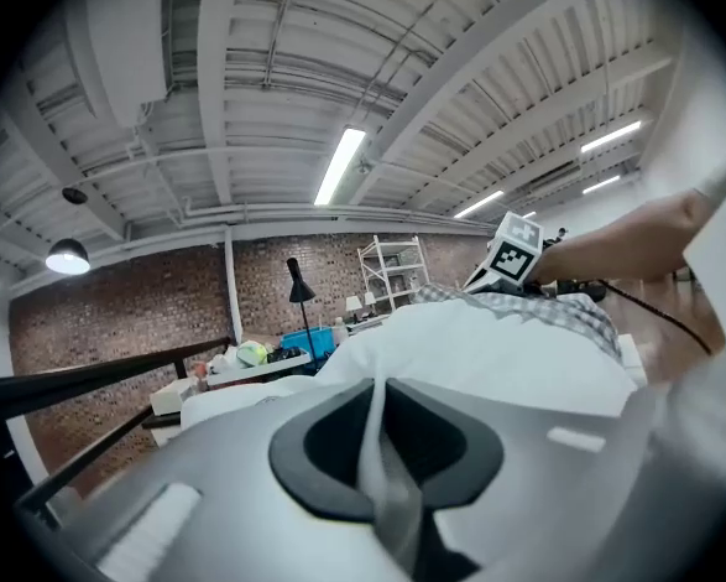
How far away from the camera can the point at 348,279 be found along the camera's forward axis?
10.656 feet

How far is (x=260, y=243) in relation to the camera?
2.702 metres

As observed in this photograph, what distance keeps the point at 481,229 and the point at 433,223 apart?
1.937 m

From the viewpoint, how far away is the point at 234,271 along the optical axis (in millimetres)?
2472

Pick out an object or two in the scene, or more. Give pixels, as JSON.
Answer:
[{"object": "pillow", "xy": [503, 359]}]

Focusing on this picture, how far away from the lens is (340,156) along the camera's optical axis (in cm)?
154.5

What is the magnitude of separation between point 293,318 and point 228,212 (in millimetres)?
1805

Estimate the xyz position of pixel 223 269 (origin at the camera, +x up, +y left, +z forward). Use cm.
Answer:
(30.8, 205.1, 241.1)

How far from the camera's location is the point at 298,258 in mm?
2930

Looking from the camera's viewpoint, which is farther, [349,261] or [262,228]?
[349,261]

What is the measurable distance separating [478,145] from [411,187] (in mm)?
1413

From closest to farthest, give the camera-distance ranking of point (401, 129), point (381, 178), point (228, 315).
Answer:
1. point (401, 129)
2. point (228, 315)
3. point (381, 178)

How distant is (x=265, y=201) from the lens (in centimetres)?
269.5

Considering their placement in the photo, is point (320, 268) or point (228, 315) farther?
point (320, 268)

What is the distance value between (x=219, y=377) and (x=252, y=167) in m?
2.537

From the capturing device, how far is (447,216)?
172.48 inches

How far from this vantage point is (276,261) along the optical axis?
2.769 m

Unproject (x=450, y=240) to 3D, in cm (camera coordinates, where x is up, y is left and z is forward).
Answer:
(136.6, -237.7, 468.4)
